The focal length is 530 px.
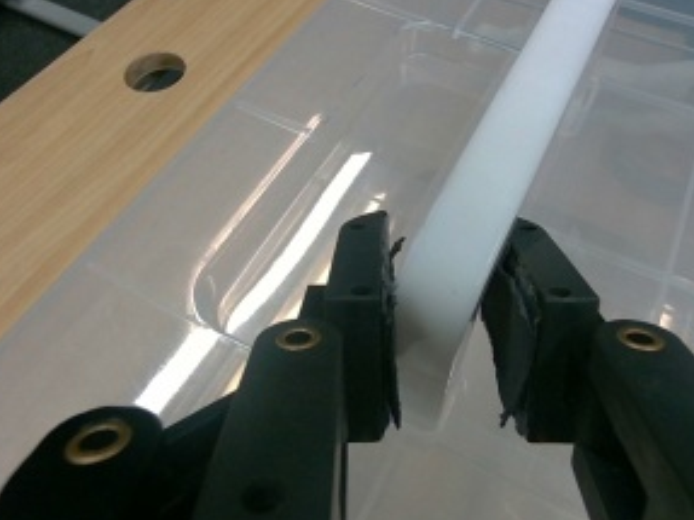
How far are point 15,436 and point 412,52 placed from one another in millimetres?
383

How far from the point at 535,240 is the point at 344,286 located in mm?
39

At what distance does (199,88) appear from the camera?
43.5cm

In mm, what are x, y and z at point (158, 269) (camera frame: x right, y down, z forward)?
(-119, 6, 348)

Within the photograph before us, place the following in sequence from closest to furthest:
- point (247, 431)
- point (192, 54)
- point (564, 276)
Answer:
point (247, 431), point (564, 276), point (192, 54)

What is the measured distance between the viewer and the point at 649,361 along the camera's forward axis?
2.63 inches

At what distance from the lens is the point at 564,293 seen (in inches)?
3.18

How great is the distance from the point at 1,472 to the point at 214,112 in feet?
0.890

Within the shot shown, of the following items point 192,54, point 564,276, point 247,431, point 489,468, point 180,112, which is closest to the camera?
point 247,431

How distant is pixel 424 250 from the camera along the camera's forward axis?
97 millimetres

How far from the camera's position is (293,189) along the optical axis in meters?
0.374

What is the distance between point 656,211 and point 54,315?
0.391 metres

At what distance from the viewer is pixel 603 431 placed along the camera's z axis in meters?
0.073

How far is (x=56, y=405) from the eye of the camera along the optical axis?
30.7 centimetres

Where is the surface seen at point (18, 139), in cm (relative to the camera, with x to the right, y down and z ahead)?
(-24.5, -9.1, 41.8)

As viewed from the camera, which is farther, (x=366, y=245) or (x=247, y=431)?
(x=366, y=245)

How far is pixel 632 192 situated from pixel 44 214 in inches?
15.87

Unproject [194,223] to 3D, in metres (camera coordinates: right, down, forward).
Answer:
(-0.101, -0.024, 0.365)

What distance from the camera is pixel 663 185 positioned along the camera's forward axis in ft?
1.132

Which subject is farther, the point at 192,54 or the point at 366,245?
the point at 192,54

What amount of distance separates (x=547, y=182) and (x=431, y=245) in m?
0.287

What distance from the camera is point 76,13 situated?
1.563 metres
